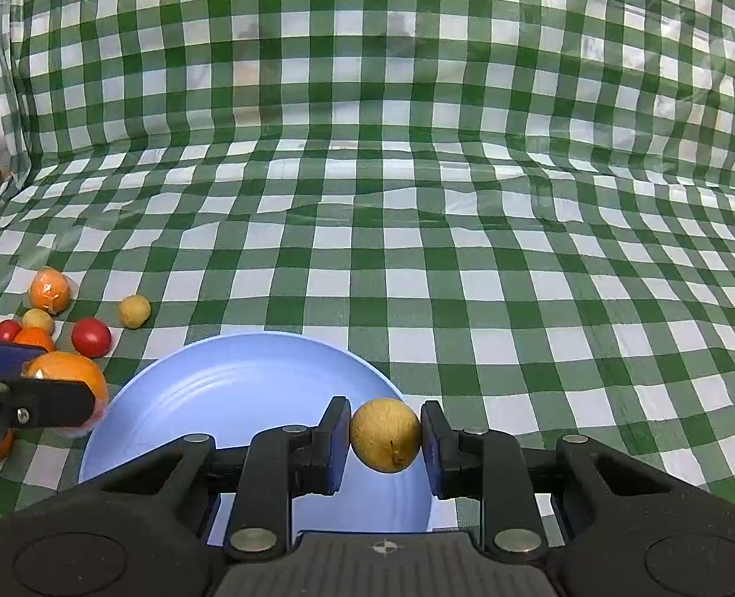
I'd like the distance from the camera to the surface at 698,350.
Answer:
around 0.305 metres
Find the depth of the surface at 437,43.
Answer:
around 0.465 metres
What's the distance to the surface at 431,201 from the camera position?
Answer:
around 0.432 metres
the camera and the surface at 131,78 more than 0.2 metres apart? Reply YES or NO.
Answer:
YES
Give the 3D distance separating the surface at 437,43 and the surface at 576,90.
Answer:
around 0.187 metres
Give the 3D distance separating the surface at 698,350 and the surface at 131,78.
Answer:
around 0.690 metres
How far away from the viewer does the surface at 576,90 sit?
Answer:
around 0.483 metres
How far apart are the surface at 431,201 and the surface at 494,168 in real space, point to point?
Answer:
around 0.103 metres
